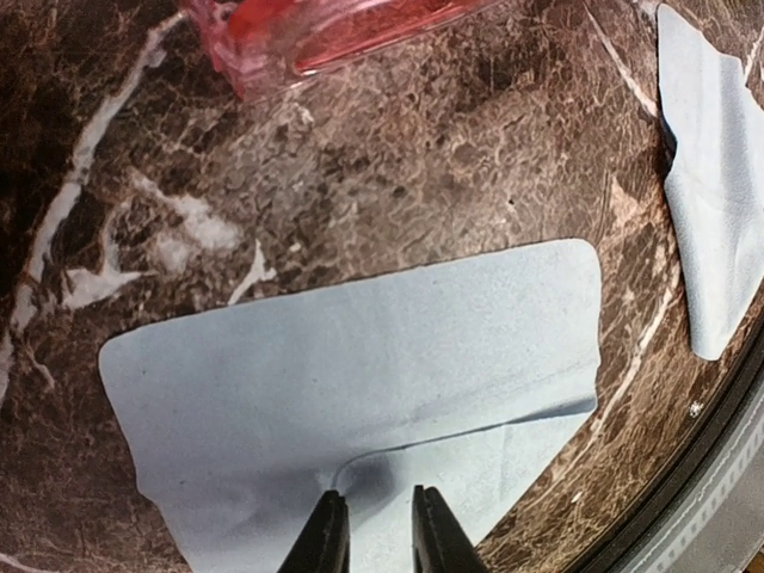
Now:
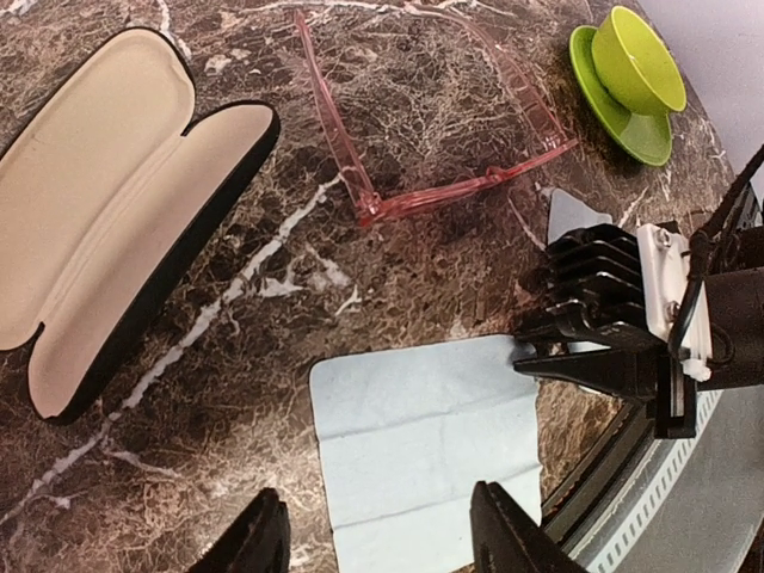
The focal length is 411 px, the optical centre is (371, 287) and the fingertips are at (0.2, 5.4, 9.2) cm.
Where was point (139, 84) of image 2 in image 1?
out of view
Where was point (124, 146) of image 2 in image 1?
out of view
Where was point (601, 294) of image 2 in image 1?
out of view
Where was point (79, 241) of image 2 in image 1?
out of view
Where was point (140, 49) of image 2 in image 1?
out of view
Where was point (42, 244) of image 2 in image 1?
out of view
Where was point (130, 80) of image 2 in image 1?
out of view
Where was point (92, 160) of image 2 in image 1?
out of view
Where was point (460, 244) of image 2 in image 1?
[502, 106]
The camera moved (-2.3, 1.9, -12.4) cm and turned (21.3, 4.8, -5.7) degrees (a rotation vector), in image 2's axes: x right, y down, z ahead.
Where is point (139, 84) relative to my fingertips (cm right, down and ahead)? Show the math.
Match in image 1: out of view, so can't triangulate
Depth ≈ 14.9 cm
Right of the camera ≈ -10.5 cm
Down from the camera ≈ -9.2 cm
From the fingertips = (right, down, depth) - fingertips = (-10.5, -9.2, 14.9) - (0.2, 5.4, 9.2) = (-10.7, -14.6, 5.7) cm
Is that point where the fingertips would close? no
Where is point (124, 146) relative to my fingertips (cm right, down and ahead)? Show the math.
Match in image 1: out of view, so can't triangulate
Depth ≈ 15.6 cm
Right of the camera ≈ -11.3 cm
Down from the camera ≈ -6.5 cm
From the fingertips = (right, down, depth) - fingertips = (-11.3, -6.5, 15.6) - (0.2, 5.4, 9.2) = (-11.5, -11.9, 6.4) cm
Is that point where the fingertips would close? no
